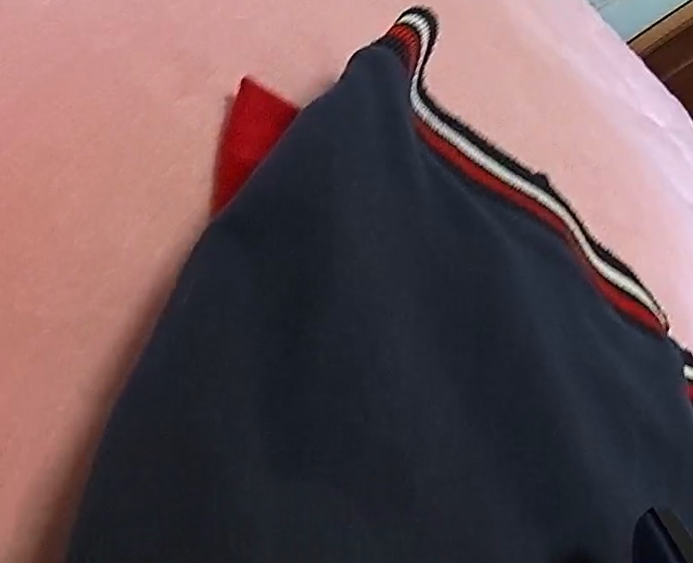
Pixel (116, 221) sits 114 mm from the camera.
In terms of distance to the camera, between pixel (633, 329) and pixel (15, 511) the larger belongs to pixel (633, 329).
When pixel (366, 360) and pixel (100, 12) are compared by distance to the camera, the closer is pixel (366, 360).
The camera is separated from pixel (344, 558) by 79 mm.
